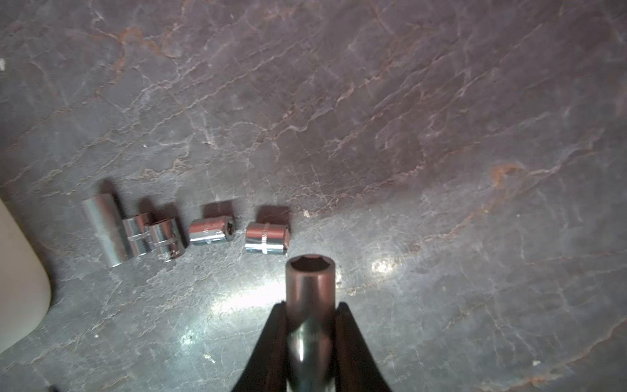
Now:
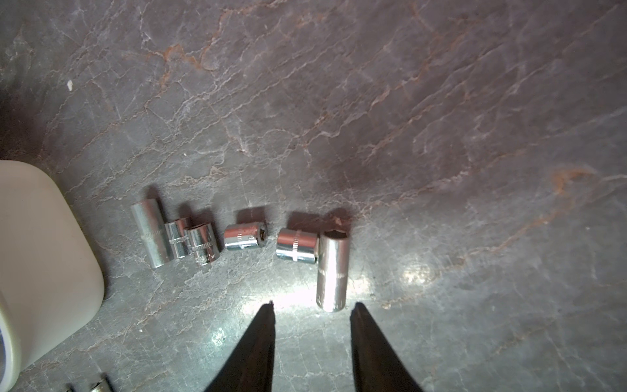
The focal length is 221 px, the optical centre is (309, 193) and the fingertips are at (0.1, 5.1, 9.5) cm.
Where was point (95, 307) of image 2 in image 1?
[40, 315]
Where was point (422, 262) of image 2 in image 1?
[383, 250]
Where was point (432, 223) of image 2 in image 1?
[392, 213]
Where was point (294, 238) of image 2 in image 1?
[263, 231]
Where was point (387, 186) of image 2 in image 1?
[352, 180]
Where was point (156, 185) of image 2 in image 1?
[112, 178]
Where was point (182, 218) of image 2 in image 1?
[142, 214]
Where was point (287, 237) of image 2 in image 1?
[256, 231]
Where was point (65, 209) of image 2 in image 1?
out of view
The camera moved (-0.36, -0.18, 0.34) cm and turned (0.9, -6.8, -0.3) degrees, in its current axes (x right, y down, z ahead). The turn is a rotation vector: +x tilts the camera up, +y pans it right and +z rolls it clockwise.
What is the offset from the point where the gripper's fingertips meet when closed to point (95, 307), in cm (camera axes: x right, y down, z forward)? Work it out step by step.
Match in image 1: (40, 315)
Lens distortion: small
With the camera's turn undone = (40, 315) rotated by (-0.9, 6.8, 0.3) degrees = (95, 303)
Parallax in y = 303 - 307 = -4 px, too small to triangulate
Estimated depth ≈ 18.7 cm
Right of the camera ≈ -18.2 cm
Down from the camera ≈ 9.1 cm
Offset = (right, down, depth) - fingertips = (-18.2, 9.1, 18.7) - (0.1, 5.1, 9.5) = (-18.3, 4.0, 9.2) cm
Would the fingertips close on that exact spot? no
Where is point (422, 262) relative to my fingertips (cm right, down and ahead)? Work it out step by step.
Match in image 1: (383, 250)
Lens distortion: small
With the camera's turn undone = (383, 250) rotated by (-0.9, 6.8, 0.3) degrees = (414, 257)
Parallax in x = 414 - 422 = -8 px, too small to triangulate
Estimated depth ≈ 14.4 cm
Right of the camera ≈ 7.4 cm
Down from the camera ≈ 4.2 cm
Offset = (right, down, depth) - fingertips = (7.4, 4.2, 14.4) - (0.1, 5.1, 9.5) = (7.3, -0.9, 4.9) cm
Would the fingertips close on that exact spot? no
